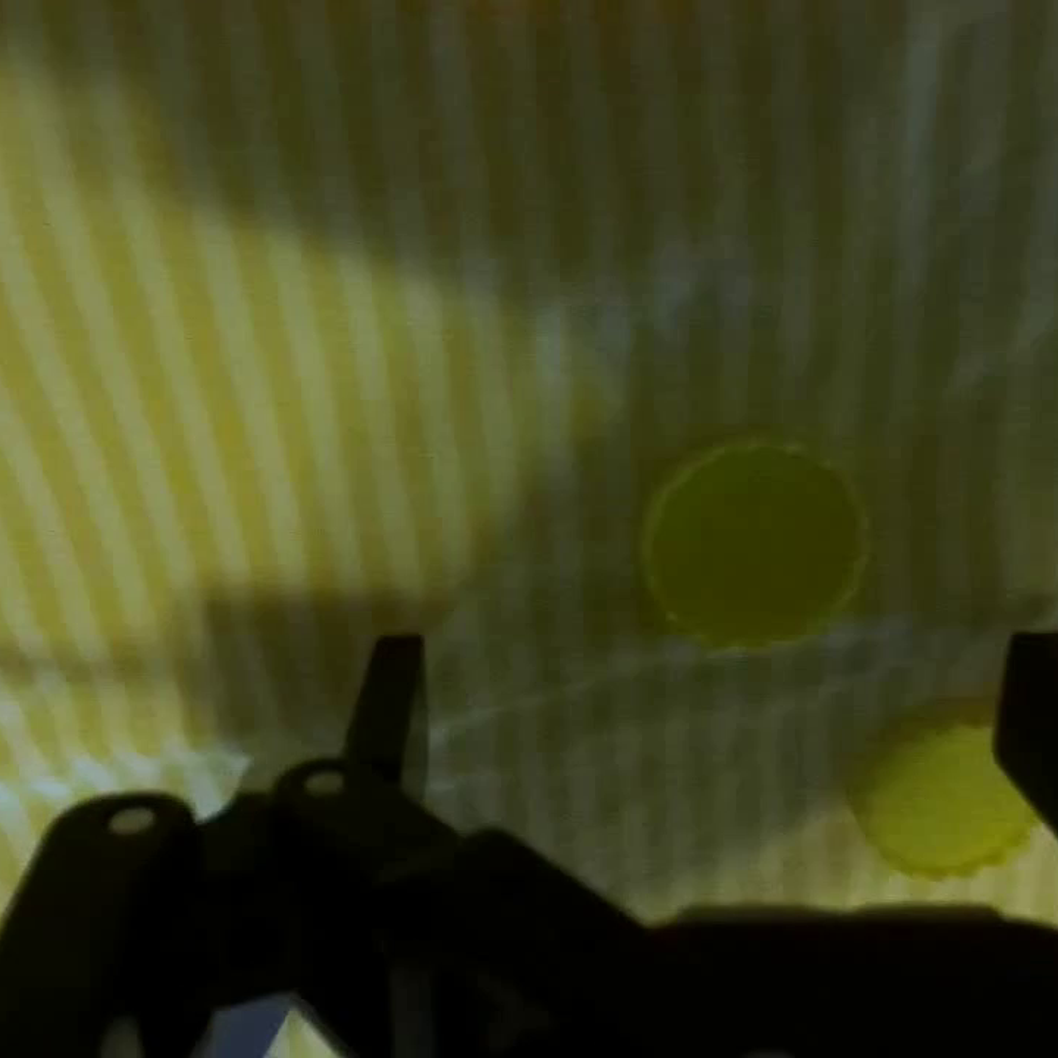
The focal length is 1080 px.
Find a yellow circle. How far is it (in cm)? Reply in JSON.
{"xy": [757, 519], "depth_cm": 14.6}
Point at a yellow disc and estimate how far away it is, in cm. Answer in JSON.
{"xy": [941, 810], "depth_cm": 17.8}
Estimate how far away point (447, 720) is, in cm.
16.8
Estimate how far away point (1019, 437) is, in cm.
15.0
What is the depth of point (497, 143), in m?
0.130
